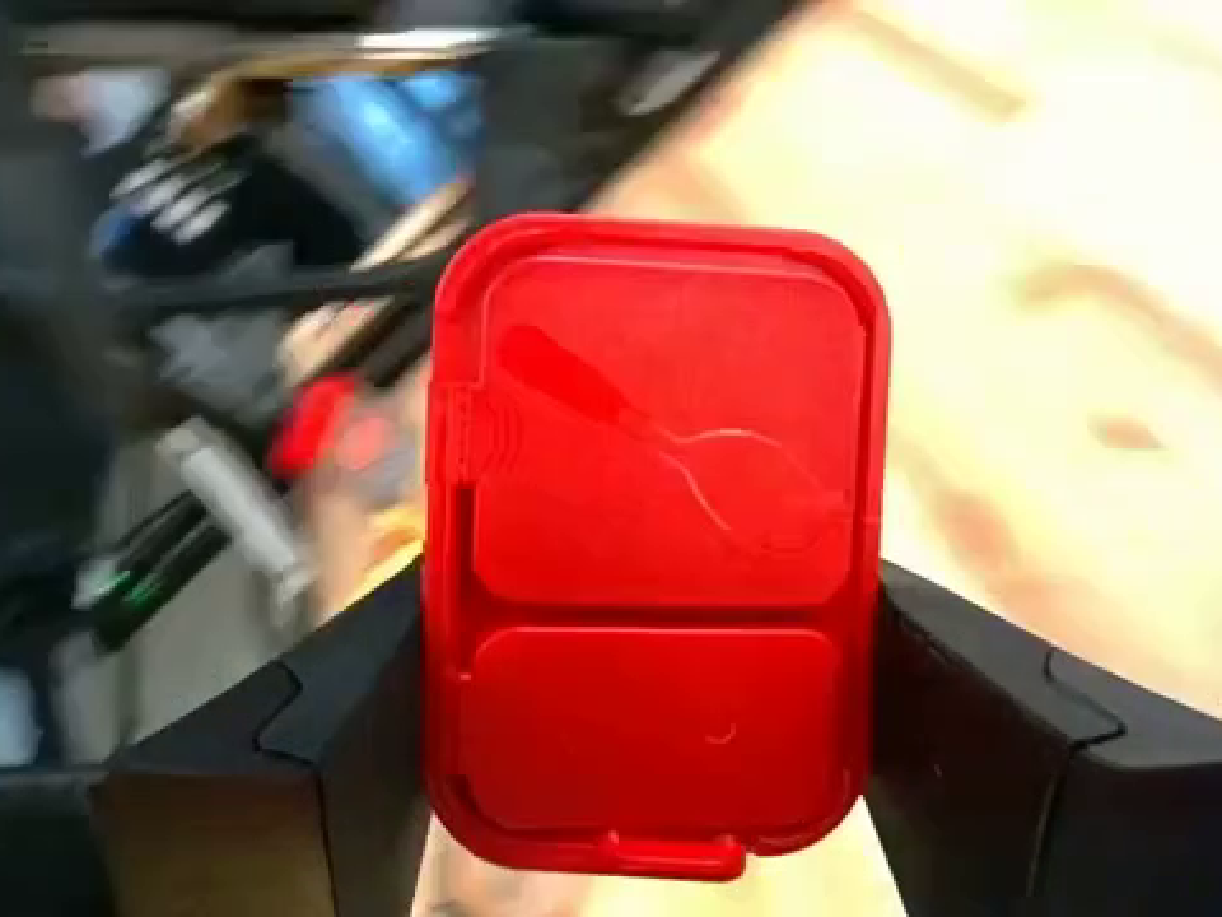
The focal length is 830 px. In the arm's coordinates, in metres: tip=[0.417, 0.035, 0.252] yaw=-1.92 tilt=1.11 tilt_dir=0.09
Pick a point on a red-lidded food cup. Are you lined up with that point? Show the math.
Red-lidded food cup: at (653, 574)
Where the gripper would land if lowered vertically: (654, 594)
Gap right in the image ≈ 0.013 m
Gap up in the image ≈ -0.008 m (measured in the arm's xy plane; from this camera angle, the point appears above the landing spot)
Image right, in the arm's axes = (cos(yaw), sin(yaw)) = (cos(-1.92), sin(-1.92)) = (-0.342, -0.940)
Image up, in the arm's axes = (-sin(yaw), cos(yaw)) = (0.940, -0.342)
Move = gap right × image right + gap up × image up = 0.013 × (-0.342, -0.940) + (-0.008) × (0.940, -0.342) = (-0.012, -0.009) m
Goal = tip + move = (0.417, 0.035) + (-0.012, -0.009) = (0.405, 0.026) m
Distance to move = √((-0.012)² + (-0.009)²) = 0.015 m
Lined up (within 0.02 m)? 0.015 < 0.02, so yes
